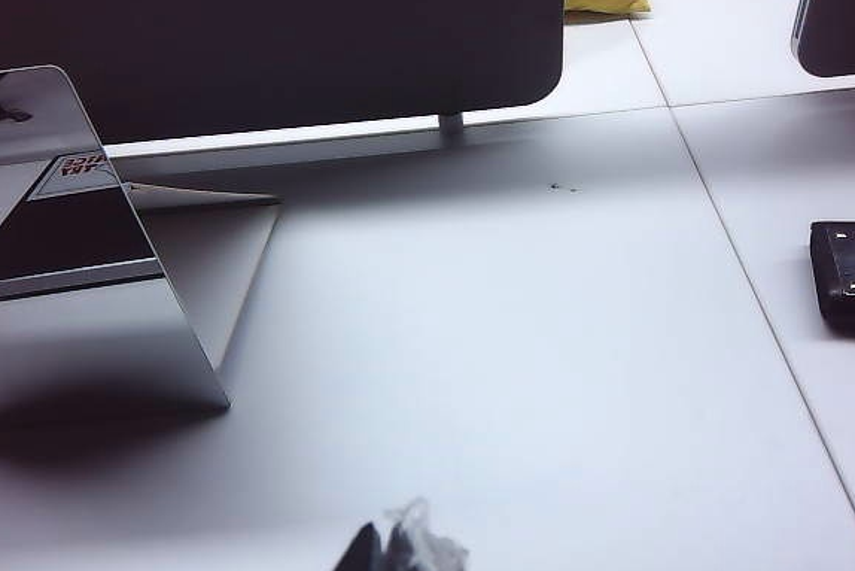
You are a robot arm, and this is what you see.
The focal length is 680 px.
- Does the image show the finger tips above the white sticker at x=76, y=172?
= no
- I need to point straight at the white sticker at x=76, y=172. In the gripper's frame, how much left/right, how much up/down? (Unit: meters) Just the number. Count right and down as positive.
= (-0.171, 0.050)
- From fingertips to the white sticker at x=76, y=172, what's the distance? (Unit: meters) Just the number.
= 0.292
